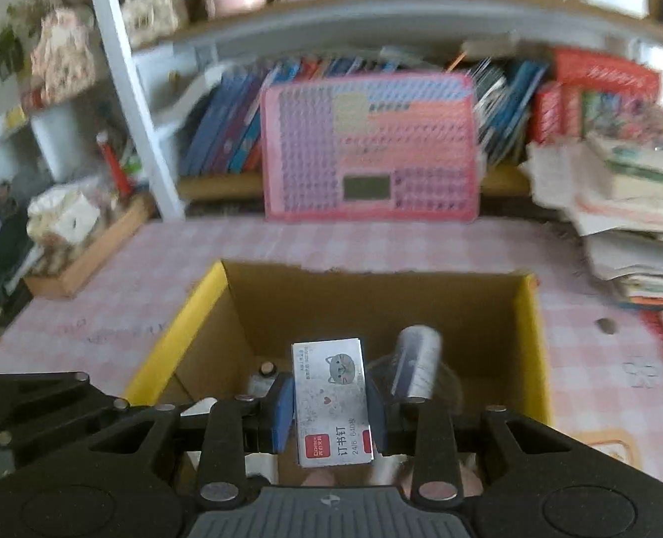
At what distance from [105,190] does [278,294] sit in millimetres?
576

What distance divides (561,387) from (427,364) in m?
0.154

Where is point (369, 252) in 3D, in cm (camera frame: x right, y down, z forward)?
(4.9, -2.2, 48.0)

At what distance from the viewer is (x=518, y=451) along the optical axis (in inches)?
2.46

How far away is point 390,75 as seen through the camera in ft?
1.576

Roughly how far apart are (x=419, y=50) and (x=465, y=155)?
20.1 cm

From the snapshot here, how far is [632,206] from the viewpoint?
314mm

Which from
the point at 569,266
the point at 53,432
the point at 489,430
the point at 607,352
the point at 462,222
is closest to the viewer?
the point at 489,430

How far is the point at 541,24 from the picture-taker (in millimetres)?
495

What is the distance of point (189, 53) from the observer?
68.8 centimetres

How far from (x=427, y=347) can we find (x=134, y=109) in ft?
1.928

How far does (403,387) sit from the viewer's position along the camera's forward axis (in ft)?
0.741

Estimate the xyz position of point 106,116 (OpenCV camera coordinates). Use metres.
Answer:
(-0.641, -0.452, 0.868)

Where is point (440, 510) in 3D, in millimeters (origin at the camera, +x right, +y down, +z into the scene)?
(18, 39, 50)

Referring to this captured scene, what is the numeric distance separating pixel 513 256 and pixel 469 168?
13.9cm

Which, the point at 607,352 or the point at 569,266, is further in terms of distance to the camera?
the point at 569,266

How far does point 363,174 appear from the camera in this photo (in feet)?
1.722

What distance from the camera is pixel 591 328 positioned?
32.2 cm

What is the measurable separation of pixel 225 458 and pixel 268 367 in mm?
232

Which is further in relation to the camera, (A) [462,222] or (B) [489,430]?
(A) [462,222]

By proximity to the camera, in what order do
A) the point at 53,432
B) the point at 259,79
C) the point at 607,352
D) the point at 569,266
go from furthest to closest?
the point at 259,79 → the point at 569,266 → the point at 607,352 → the point at 53,432

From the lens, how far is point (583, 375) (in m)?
0.281

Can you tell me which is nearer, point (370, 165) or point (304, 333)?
point (304, 333)
